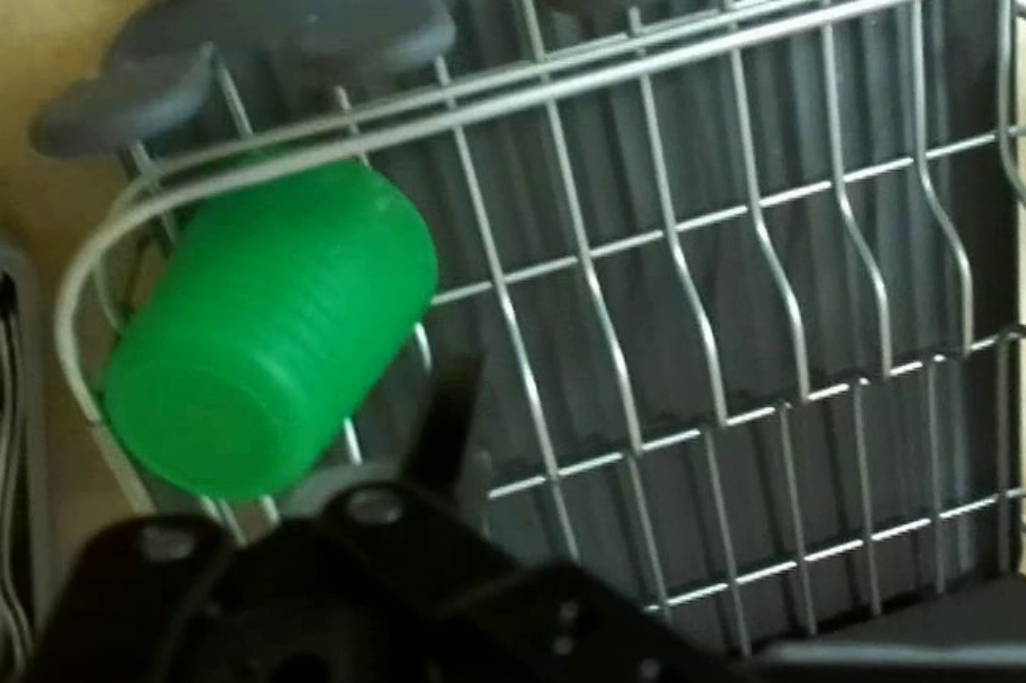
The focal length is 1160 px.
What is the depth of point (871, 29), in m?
0.39
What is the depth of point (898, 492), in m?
0.48
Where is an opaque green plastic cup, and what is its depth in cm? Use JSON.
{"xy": [275, 320], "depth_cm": 29.3}
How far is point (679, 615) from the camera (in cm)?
49.0
